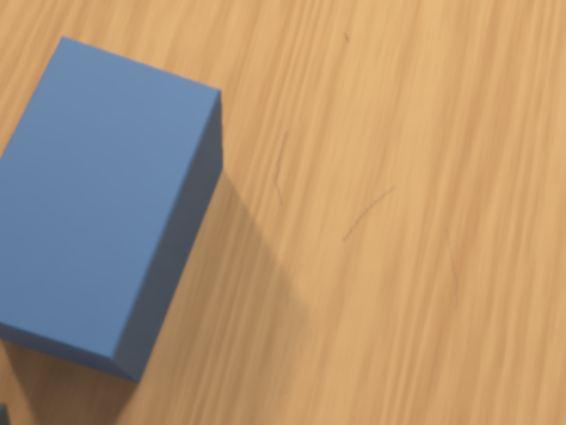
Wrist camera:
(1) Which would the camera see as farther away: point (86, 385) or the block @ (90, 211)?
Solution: Point (86, 385)
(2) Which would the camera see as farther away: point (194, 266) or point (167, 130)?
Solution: Point (194, 266)
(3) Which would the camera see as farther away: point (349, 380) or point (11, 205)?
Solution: Point (349, 380)
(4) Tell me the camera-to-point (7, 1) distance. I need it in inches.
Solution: About 8.4 in
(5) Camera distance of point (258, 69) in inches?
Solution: About 8.3 in
